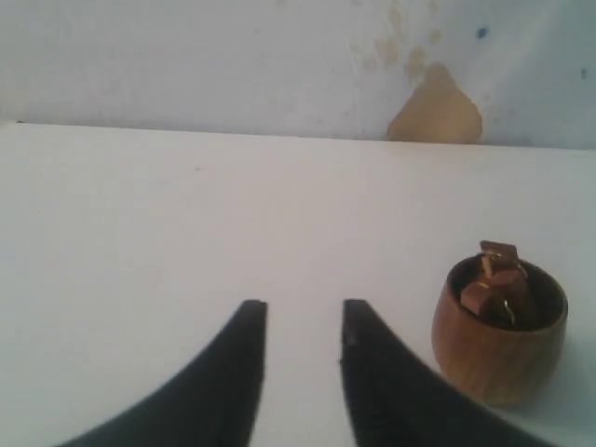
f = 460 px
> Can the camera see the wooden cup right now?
Yes
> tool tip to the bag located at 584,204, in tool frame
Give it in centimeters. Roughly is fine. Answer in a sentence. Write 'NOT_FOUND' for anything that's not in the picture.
NOT_FOUND
